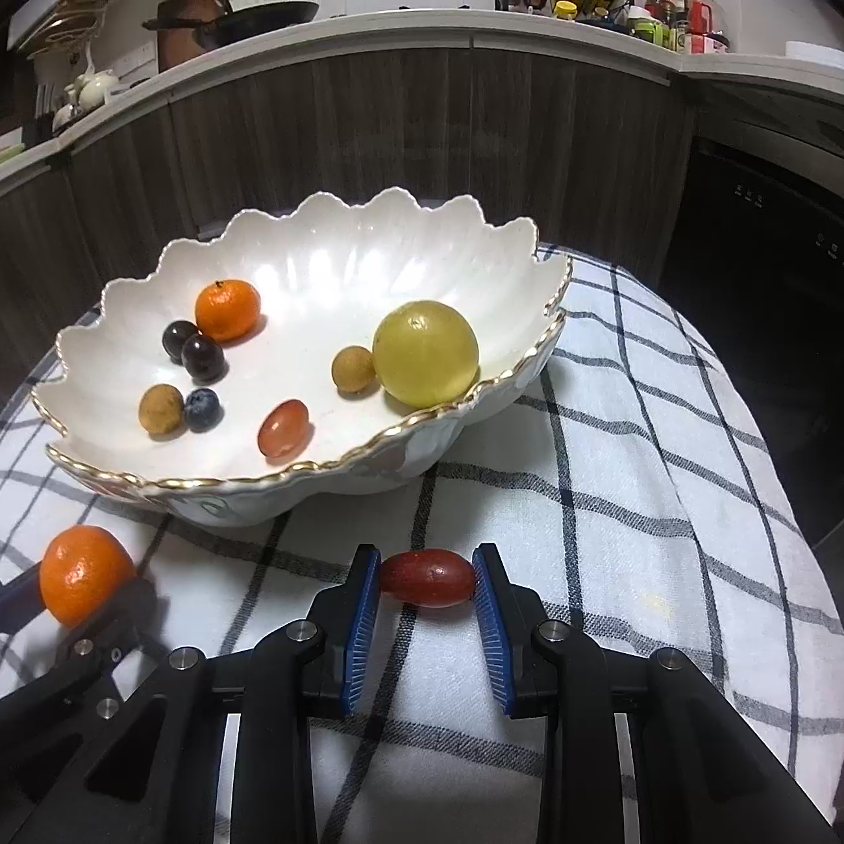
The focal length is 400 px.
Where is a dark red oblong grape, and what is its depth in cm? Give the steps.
Location: (428, 578)
Edge pixels: (427, 548), (427, 608)
Apparent size = 608 - 548 = 60 px
True size: about 1.8 cm
Depth = focal length * true size / apparent size = 400 * 1.8 / 60 = 12.0 cm
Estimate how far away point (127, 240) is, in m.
0.671
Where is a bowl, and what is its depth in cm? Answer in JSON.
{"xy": [355, 481], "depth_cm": 11.1}
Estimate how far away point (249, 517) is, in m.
0.113
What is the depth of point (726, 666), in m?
0.091
